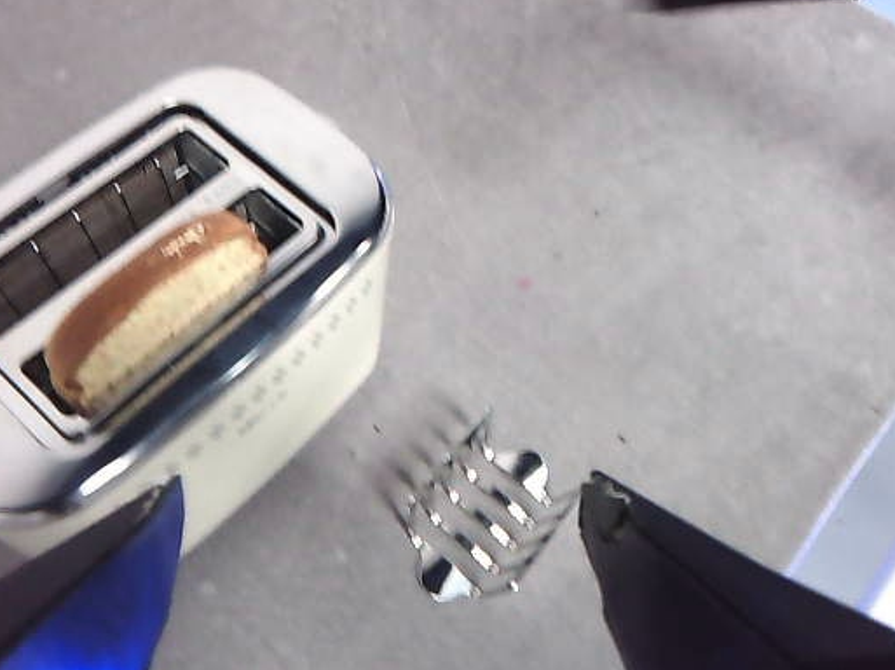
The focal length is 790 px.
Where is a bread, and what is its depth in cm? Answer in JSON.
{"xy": [184, 283], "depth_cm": 32.0}
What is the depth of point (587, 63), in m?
0.684
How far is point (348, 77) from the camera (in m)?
0.661
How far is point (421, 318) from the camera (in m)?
0.566
